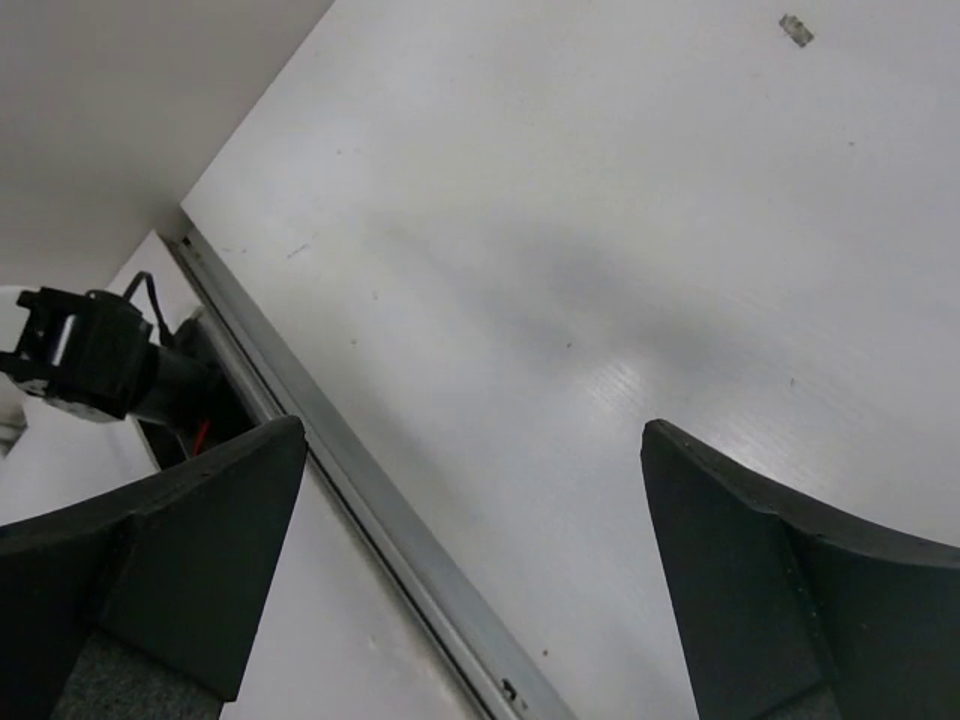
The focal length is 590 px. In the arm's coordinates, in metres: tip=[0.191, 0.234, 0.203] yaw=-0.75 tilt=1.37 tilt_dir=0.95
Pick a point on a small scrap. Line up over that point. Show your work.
Small scrap: pixel (795, 27)
Where the gripper would land: (673, 537)
Gap right in the image ~ 0.117 m
Gap up in the image ~ 0.295 m
Image right, in the arm's axes = (cos(yaw), sin(yaw)) = (cos(-0.75), sin(-0.75)) = (0.732, -0.682)
Image up, in the arm's axes = (-sin(yaw), cos(yaw)) = (0.682, 0.732)
Move = gap right * image right + gap up * image up = 0.117 * (0.732, -0.682) + 0.295 * (0.682, 0.732) = (0.287, 0.136) m
New position = tip + move = (0.191, 0.234) + (0.287, 0.136) = (0.478, 0.370) m
Distance to move = sqrt(0.287**2 + 0.136**2) = 0.318 m
Lined up before moving (within 0.02 m)? 0.318 >= 0.02, so no
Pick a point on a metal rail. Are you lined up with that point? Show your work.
Metal rail: pixel (375, 510)
Where the gripper would land: (673, 537)
Gap right in the image ~ -0.193 m
Gap up in the image ~ 0.032 m
Image right, in the arm's axes = (cos(yaw), sin(yaw)) = (cos(-0.75), sin(-0.75)) = (0.732, -0.682)
Image up, in the arm's axes = (-sin(yaw), cos(yaw)) = (0.682, 0.732)
Move = gap right * image right + gap up * image up = -0.193 * (0.732, -0.682) + 0.032 * (0.682, 0.732) = (-0.119, 0.155) m
New position = tip + move = (0.191, 0.234) + (-0.119, 0.155) = (0.072, 0.389) m
Distance to move = sqrt((-0.119)**2 + 0.155**2) = 0.195 m
Lined up (within 0.02 m)? 0.195 >= 0.02, so no
